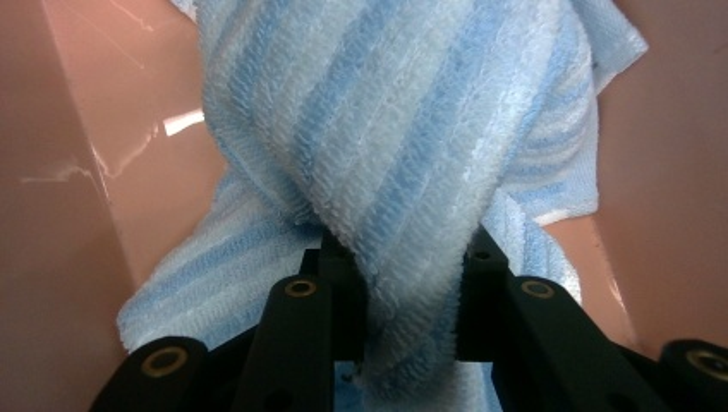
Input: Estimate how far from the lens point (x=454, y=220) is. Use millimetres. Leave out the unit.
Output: 75
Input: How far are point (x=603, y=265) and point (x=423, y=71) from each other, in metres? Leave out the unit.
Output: 0.128
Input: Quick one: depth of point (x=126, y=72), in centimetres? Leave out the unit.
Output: 14.1
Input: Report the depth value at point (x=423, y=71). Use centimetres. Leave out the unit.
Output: 7.7
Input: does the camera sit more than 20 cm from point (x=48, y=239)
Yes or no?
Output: no
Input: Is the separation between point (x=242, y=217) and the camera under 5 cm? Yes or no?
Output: no
